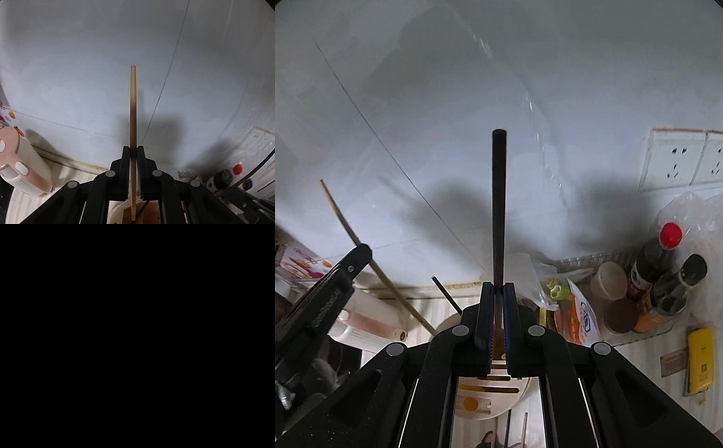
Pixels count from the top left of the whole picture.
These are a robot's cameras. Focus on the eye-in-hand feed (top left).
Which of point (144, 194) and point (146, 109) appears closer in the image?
point (144, 194)

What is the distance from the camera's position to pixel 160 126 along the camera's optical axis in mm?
218

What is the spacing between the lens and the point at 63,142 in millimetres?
287

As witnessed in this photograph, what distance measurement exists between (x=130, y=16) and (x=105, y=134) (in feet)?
0.70

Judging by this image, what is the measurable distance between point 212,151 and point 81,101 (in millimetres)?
329

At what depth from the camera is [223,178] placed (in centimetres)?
27.7

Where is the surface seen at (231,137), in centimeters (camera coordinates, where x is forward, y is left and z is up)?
(23.1, -23.1, -5.8)

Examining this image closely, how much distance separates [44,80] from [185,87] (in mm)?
230

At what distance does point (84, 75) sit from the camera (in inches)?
6.27

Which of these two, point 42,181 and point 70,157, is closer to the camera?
point 42,181

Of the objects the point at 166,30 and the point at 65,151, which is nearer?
the point at 166,30

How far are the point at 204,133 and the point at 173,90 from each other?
5.09 inches

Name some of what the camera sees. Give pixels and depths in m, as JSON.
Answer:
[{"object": "cream slotted plastic holder", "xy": [115, 222], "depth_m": 0.143}, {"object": "pale bamboo chopstick", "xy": [133, 109], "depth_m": 0.115}]

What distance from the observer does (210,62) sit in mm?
133

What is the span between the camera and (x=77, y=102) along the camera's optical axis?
193mm

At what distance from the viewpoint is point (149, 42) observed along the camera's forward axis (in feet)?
0.41

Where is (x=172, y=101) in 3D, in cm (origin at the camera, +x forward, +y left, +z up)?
(18.1, -5.2, 1.6)

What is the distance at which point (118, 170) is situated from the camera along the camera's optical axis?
8.3 centimetres
